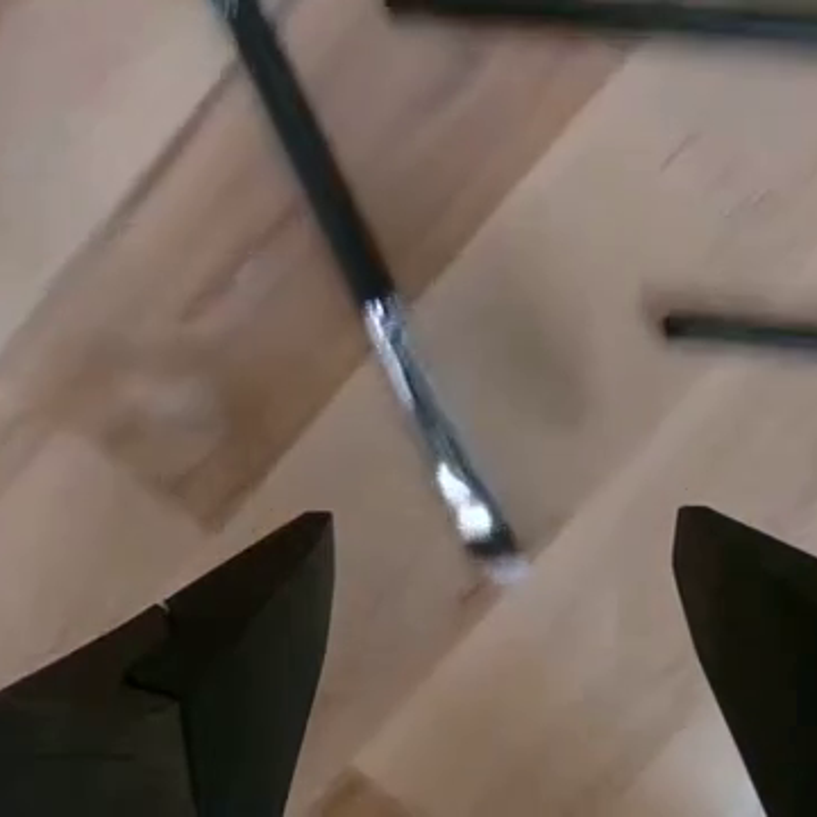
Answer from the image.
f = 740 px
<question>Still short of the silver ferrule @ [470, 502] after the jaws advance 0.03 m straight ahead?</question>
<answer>Nope.</answer>
